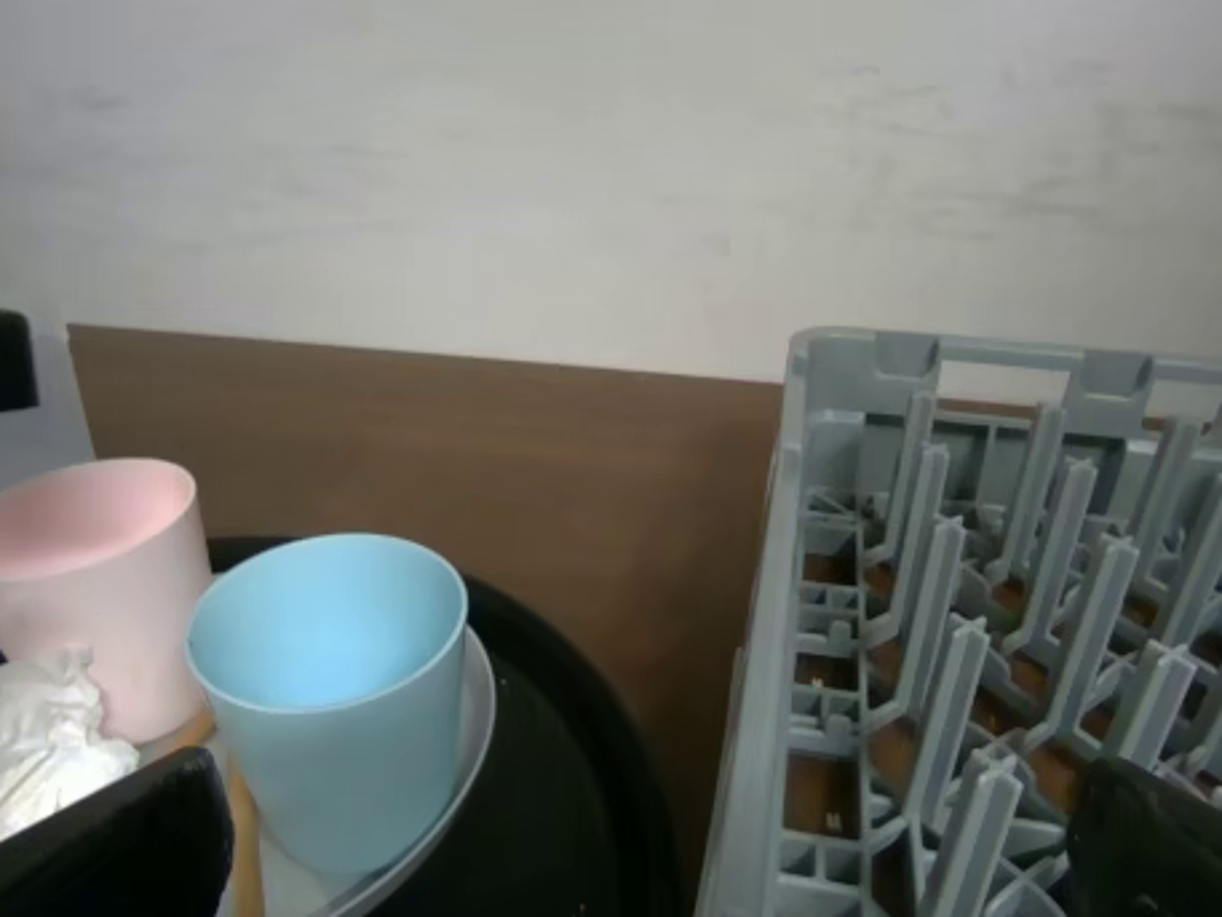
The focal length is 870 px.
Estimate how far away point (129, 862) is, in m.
0.078
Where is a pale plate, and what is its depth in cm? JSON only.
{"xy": [314, 899], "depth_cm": 25.6}
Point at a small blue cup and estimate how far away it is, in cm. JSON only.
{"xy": [327, 640], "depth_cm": 27.9}
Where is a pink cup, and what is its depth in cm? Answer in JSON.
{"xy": [36, 552], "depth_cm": 30.3}
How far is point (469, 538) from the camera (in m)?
0.448
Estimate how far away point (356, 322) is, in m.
0.665
